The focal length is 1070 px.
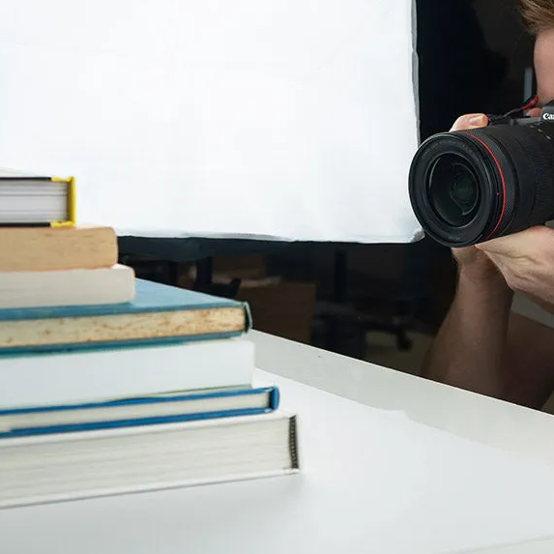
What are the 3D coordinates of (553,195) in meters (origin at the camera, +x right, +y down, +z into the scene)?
(0.26, -0.08, 1.01)

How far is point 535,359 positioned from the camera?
140cm

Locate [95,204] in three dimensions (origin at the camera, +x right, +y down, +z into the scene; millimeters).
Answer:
(-241, -96, 1409)

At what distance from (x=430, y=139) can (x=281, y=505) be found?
566 millimetres

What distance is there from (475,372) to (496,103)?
0.33 m

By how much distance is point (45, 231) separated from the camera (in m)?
0.51

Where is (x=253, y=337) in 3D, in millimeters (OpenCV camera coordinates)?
(-26, 68, 1208)

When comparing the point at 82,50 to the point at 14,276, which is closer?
the point at 14,276

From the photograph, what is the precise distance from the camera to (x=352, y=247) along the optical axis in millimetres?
1448

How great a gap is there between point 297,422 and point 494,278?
80cm

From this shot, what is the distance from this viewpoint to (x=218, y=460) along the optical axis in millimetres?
539

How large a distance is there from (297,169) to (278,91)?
0.11 m

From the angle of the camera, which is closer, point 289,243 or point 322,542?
point 322,542

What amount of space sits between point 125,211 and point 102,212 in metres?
0.03

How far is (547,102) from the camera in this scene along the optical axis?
1.14 meters

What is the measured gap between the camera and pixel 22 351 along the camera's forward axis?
489mm

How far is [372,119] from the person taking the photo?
1.41 metres

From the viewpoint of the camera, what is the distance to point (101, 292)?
0.52m

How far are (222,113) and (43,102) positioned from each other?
0.78 ft

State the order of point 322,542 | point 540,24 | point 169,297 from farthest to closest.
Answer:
point 540,24, point 169,297, point 322,542

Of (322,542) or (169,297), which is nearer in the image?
(322,542)

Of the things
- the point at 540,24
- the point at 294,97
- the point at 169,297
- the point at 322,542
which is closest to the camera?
the point at 322,542

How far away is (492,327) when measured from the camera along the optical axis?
52.0 inches
